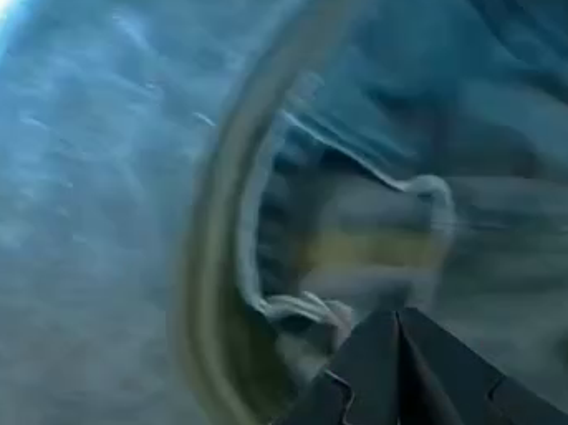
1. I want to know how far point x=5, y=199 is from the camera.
The depth is 177mm.
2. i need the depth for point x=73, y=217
175mm from the camera.
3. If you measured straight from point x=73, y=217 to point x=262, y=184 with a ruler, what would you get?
About 59mm apart.
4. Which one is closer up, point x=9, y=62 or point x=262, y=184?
That's point x=262, y=184.
